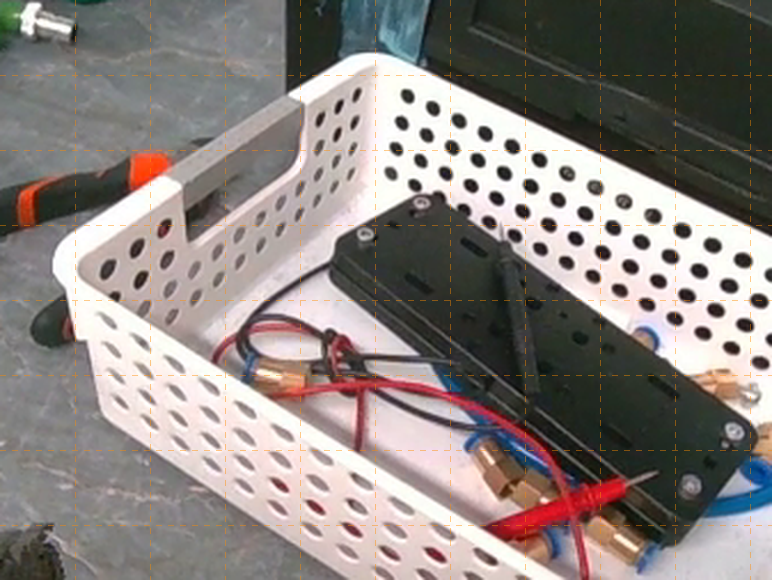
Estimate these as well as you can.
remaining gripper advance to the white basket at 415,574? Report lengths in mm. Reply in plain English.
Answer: 142 mm.
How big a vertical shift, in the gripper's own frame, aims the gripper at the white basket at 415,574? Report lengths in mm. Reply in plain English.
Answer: You need 150 mm down.
